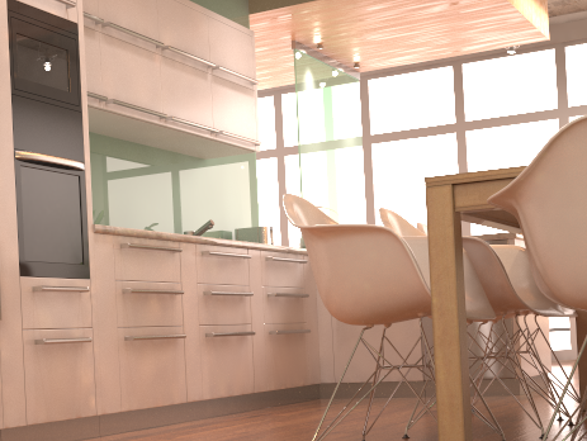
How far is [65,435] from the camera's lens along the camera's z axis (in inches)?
173

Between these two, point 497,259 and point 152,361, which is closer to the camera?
point 497,259

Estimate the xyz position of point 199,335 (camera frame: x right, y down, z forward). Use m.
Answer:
(-0.46, 0.56, 5.43)

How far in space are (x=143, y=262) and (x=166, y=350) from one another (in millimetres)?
433

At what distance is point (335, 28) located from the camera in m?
8.41

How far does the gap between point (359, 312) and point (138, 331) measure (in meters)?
1.74

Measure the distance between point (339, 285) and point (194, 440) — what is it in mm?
1161

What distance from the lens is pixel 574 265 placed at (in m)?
2.77

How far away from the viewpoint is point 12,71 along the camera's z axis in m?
4.30

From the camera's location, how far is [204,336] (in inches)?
215

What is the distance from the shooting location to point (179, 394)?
520 cm

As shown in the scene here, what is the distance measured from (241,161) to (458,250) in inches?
177

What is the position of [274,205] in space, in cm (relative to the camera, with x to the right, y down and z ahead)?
(-22, -16, 1262)

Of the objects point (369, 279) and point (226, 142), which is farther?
point (226, 142)

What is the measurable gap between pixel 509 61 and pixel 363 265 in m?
8.66

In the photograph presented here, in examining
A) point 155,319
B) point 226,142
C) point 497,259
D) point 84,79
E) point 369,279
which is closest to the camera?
point 369,279

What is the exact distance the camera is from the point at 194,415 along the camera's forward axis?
17.5ft

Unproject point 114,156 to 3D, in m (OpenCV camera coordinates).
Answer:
(-0.99, -0.35, 6.17)

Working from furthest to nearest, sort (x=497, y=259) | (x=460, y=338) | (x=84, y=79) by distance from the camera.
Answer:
(x=84, y=79) → (x=497, y=259) → (x=460, y=338)

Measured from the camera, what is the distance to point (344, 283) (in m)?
3.42

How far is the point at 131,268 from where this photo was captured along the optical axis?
16.2 feet

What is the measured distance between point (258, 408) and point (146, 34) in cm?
205

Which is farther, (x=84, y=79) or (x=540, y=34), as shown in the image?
(x=540, y=34)
